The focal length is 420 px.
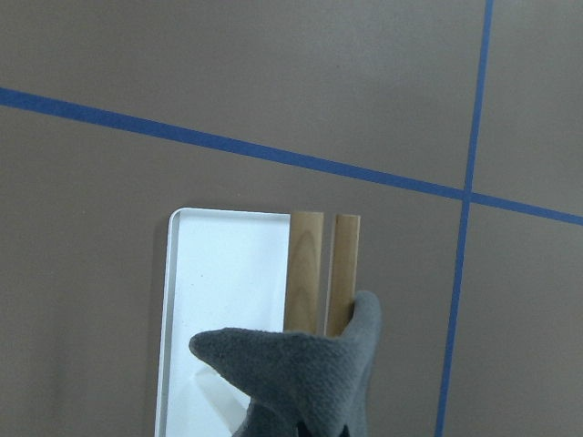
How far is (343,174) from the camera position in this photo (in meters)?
0.349

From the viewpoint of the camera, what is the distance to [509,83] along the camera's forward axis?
43.6 centimetres

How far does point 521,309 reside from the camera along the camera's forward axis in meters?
0.453

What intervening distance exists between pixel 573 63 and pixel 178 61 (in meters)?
0.451

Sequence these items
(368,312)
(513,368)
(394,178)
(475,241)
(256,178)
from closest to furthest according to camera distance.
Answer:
(368,312)
(256,178)
(394,178)
(475,241)
(513,368)

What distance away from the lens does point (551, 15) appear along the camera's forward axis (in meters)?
0.464

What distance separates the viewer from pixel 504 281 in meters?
0.440

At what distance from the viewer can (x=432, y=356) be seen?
1.306 feet

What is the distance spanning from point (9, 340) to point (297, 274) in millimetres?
191

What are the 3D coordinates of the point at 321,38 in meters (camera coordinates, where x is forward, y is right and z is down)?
(0.336, 0.023, -0.145)

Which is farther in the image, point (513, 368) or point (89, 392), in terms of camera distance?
point (513, 368)

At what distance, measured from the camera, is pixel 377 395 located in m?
0.371

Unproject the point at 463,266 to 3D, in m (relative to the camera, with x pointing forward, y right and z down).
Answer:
(0.413, 0.167, 0.044)

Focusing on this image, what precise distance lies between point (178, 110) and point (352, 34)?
0.162m

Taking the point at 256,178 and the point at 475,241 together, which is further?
the point at 475,241

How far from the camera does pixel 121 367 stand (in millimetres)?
276

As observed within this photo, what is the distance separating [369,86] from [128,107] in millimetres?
195

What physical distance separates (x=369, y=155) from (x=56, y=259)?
9.70 inches

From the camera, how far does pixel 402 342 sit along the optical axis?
38.2 centimetres

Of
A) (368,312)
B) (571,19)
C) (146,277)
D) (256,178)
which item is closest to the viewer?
(368,312)

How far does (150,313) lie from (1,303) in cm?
8.5

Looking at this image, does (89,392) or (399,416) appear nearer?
(89,392)

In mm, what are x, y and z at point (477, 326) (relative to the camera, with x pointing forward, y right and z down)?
(424, 186, 106)
